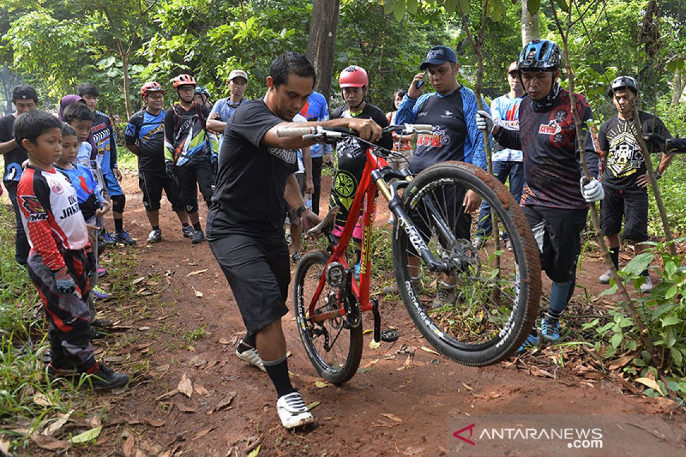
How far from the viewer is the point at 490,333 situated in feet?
13.1

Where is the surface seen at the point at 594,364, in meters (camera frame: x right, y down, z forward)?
(1.83, 0.99, 3.54)

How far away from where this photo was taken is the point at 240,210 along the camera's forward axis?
321 centimetres

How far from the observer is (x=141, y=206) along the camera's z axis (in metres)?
10.4

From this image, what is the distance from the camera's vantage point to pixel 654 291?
11.2 feet

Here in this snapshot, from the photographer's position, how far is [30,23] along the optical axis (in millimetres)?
14195

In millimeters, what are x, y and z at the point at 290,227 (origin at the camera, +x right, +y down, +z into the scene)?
(-690, -11, 6426)

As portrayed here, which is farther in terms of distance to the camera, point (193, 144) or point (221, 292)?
point (193, 144)

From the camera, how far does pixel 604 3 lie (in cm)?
353

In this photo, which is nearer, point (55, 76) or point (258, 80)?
point (258, 80)

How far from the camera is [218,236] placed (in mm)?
3238

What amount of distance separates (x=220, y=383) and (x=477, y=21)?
15.6 metres

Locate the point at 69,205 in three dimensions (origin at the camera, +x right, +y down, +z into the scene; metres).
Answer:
(-1.96, -0.16, 3.49)

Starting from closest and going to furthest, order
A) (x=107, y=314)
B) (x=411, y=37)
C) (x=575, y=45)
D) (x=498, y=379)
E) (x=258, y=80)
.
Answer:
(x=498, y=379)
(x=107, y=314)
(x=575, y=45)
(x=258, y=80)
(x=411, y=37)

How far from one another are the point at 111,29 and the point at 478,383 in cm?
1321

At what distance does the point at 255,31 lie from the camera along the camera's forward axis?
9445 millimetres

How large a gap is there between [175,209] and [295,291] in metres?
4.40

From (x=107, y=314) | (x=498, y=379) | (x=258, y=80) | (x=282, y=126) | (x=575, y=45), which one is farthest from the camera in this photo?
(x=258, y=80)

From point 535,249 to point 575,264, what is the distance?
6.44 ft

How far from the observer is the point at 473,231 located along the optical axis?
24.4ft

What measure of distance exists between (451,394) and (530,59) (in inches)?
97.2

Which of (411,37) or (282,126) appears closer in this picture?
(282,126)

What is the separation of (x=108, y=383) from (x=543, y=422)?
2.99 metres
